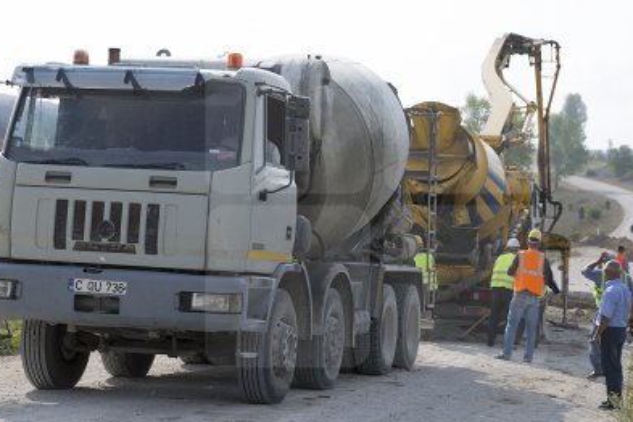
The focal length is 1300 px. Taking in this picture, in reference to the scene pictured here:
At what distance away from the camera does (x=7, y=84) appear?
37.8 feet

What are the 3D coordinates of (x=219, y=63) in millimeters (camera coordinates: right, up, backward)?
(-918, 1403, -12404)

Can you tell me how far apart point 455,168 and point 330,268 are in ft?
25.1

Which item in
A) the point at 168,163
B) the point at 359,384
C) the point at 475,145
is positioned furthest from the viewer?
the point at 475,145

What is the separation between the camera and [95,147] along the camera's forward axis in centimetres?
1124

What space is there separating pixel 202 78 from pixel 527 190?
13148 millimetres

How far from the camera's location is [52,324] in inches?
482

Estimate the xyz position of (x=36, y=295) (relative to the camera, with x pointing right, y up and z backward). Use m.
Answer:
(-2.36, -0.71, -11.09)

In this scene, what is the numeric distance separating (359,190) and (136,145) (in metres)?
3.55

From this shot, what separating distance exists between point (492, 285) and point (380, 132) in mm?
6296

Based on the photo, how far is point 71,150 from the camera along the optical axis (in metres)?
11.2

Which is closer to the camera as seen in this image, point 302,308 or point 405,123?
point 302,308

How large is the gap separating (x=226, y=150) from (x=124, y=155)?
34.1 inches

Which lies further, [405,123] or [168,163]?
[405,123]

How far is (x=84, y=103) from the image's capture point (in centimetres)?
1143

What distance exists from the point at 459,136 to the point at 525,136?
416cm

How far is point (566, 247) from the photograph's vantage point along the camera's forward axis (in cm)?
2414

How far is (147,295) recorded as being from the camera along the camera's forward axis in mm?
10896

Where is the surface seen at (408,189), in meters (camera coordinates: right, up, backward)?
(1.34, 0.32, -18.96)

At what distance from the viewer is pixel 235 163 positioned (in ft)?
36.1

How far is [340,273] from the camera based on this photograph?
13611 mm

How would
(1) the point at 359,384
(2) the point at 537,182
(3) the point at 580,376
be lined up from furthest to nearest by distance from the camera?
(2) the point at 537,182
(3) the point at 580,376
(1) the point at 359,384

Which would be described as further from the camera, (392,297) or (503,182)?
(503,182)
